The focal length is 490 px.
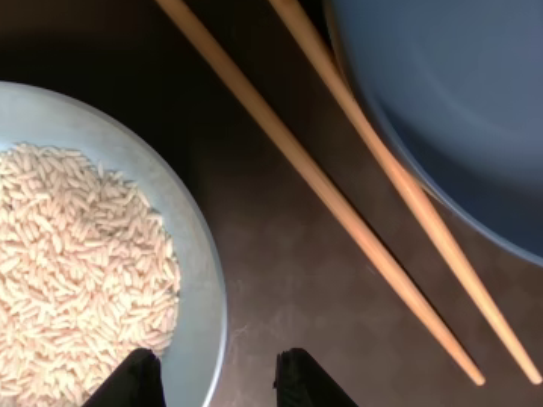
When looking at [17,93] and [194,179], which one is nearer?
[17,93]

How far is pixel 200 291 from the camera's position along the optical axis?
13.4 centimetres

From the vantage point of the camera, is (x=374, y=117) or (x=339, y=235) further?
(x=339, y=235)

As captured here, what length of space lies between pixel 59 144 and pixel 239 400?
10.9 centimetres

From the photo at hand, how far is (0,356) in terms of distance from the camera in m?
0.133

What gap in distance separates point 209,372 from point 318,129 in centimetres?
9.1

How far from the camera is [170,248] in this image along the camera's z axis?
0.148m

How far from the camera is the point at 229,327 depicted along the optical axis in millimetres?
174

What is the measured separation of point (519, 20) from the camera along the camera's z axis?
185 millimetres

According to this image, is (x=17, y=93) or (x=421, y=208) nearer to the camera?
(x=17, y=93)

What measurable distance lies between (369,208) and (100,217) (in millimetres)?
94

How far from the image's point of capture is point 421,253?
7.36 inches

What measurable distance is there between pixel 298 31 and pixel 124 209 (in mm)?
83

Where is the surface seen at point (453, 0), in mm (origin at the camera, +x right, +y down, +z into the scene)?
(63, -71, 179)

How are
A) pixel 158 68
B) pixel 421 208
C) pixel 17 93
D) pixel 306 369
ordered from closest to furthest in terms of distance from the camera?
pixel 306 369, pixel 17 93, pixel 158 68, pixel 421 208

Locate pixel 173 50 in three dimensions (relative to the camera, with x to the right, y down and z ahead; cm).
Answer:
(-3.3, -5.1, 16.0)

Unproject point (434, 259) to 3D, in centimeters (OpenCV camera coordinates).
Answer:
(5.9, 2.1, 18.8)

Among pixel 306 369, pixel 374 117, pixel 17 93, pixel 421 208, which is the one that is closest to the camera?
pixel 306 369

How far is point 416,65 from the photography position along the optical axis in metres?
0.178

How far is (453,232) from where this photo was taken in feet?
0.617

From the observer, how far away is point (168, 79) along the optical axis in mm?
161

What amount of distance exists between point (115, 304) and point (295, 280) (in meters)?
0.065
